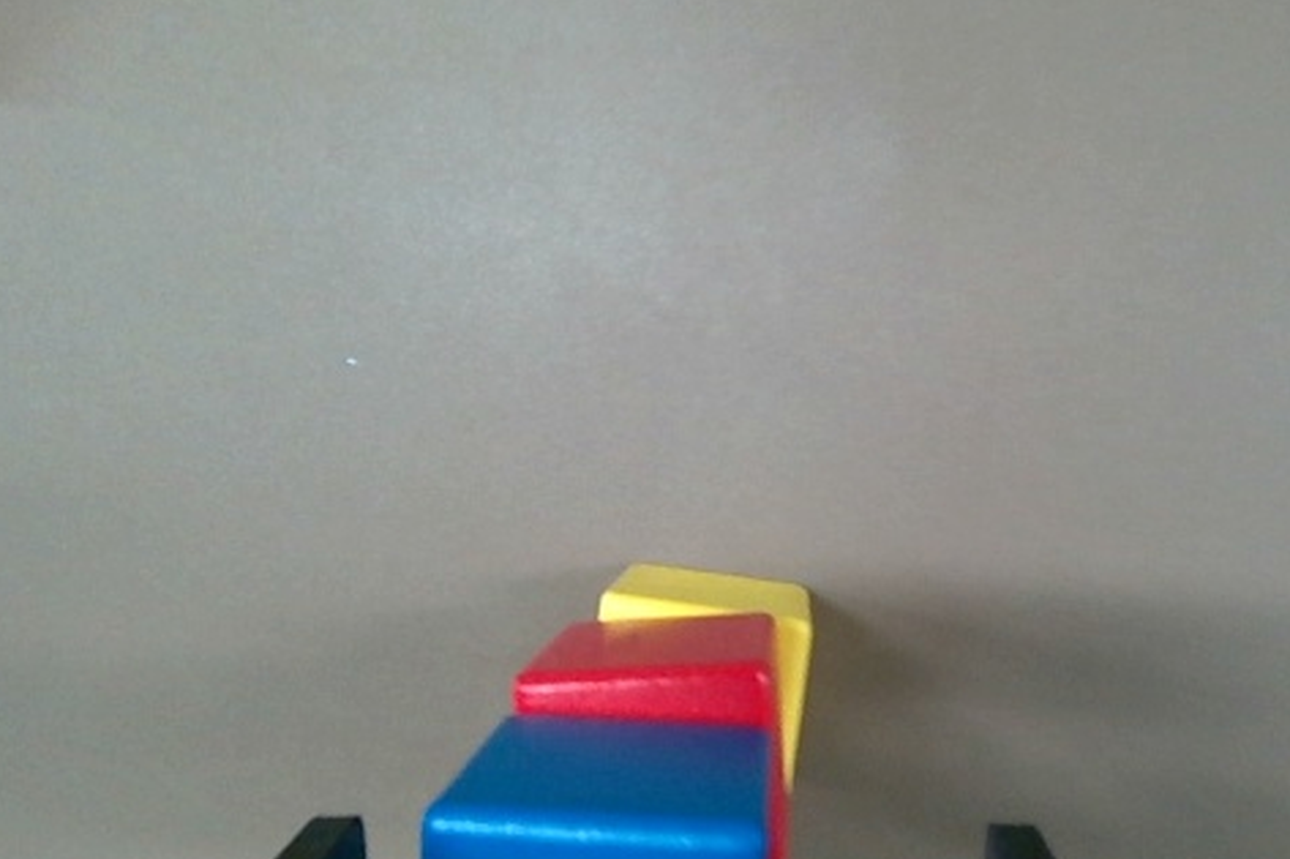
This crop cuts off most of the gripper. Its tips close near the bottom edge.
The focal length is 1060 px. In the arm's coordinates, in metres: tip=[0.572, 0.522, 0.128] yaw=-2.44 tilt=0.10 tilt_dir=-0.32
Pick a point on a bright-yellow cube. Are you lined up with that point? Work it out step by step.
Bright-yellow cube: pixel (650, 587)
Where the gripper would land: (687, 851)
Error right in the image ≈ -0.020 m
Error up in the image ≈ 0.027 m
Image right, in the arm's axes = (cos(yaw), sin(yaw)) = (cos(-2.44), sin(-2.44)) = (-0.764, -0.645)
Image up, in the arm's axes = (-sin(yaw), cos(yaw)) = (0.645, -0.764)
Move = error right * image right + error up * image up = -0.020 * (-0.764, -0.645) + 0.027 * (0.645, -0.764) = (0.033, -0.008) m
New position = tip + move = (0.572, 0.522) + (0.033, -0.008) = (0.605, 0.514) m
Length of the move = sqrt(0.033^2 + (-0.008)^2) = 0.034 m
Lined up (within 0.02 m)? 0.034 >= 0.02, so no
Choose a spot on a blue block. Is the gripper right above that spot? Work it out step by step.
Blue block: pixel (595, 852)
Where the gripper would land: (687, 851)
Error right in the image ≈ -0.010 m
Error up in the image ≈ 0.006 m
Image right, in the arm's axes = (cos(yaw), sin(yaw)) = (cos(-2.44), sin(-2.44)) = (-0.764, -0.645)
Image up, in the arm's axes = (-sin(yaw), cos(yaw)) = (0.645, -0.764)
Move = error right * image right + error up * image up = -0.010 * (-0.764, -0.645) + 0.006 * (0.645, -0.764) = (0.012, 0.002) m
New position = tip + move = (0.572, 0.522) + (0.012, 0.002) = (0.584, 0.524) m
Length of the move = sqrt(0.012^2 + 0.002^2) = 0.012 m
Lined up (within 0.02 m)? 0.012 < 0.02, so yes
